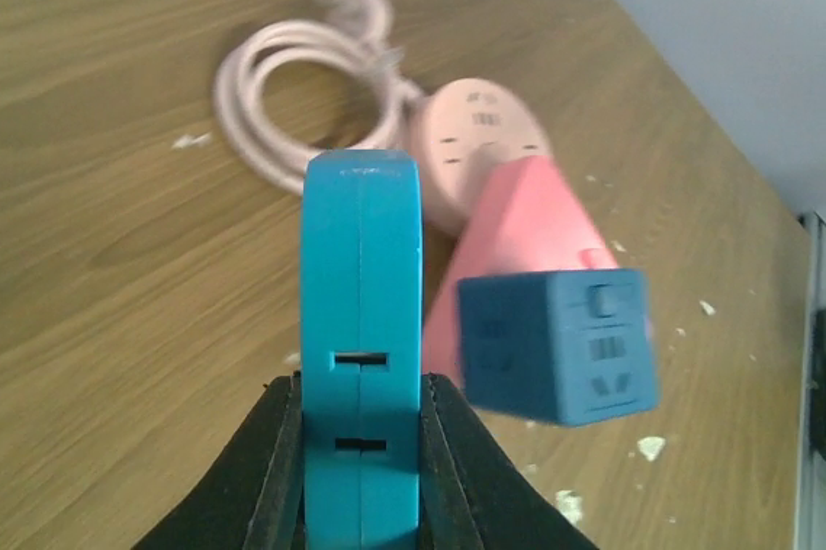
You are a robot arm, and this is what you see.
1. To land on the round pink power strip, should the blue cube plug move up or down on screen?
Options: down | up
up
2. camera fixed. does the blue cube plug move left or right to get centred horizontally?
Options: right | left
left
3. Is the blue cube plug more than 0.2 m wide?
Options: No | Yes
No
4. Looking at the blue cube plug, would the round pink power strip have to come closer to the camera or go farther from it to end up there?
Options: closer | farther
closer
